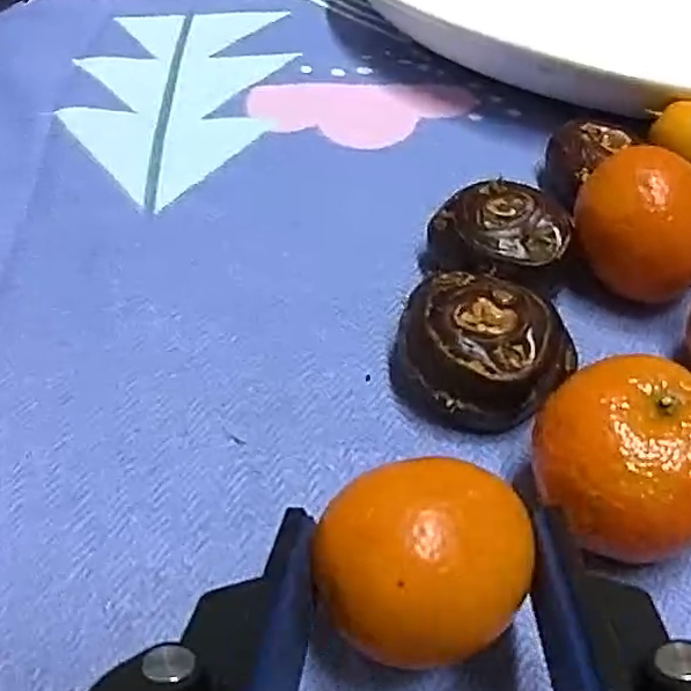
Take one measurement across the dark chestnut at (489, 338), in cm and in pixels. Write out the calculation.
True size ≈ 3.8 cm
Endpoints: (458, 426), (510, 282)
Apparent size = √((510 - 458)² + (426 - 282)²) = 153 px
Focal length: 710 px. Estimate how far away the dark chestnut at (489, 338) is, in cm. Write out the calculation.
Depth = focal length × true size / apparent size = 710 × 3.8 / 153 = 17.6 cm
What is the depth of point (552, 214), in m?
0.195
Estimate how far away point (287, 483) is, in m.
0.152
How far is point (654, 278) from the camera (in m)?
0.186
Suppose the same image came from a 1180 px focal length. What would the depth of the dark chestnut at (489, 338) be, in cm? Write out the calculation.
Depth = focal length × true size / apparent size = 1180 × 3.8 / 153 = 29.3 cm
